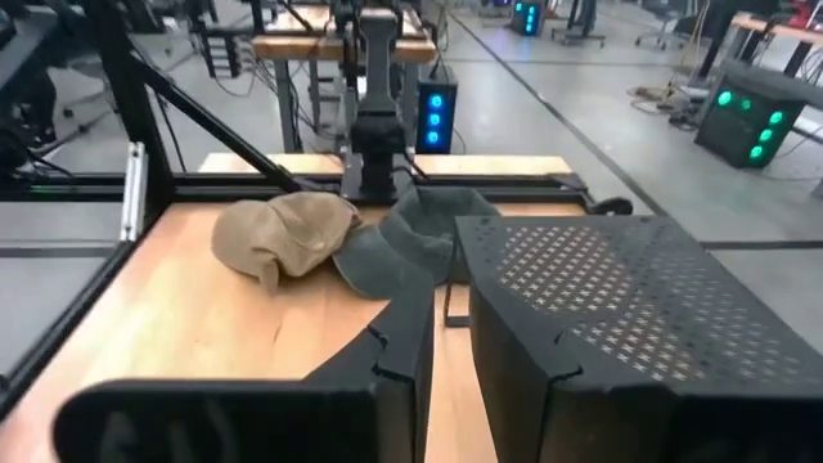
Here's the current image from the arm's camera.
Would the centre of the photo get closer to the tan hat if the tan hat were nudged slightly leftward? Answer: No
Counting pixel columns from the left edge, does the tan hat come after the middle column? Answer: No
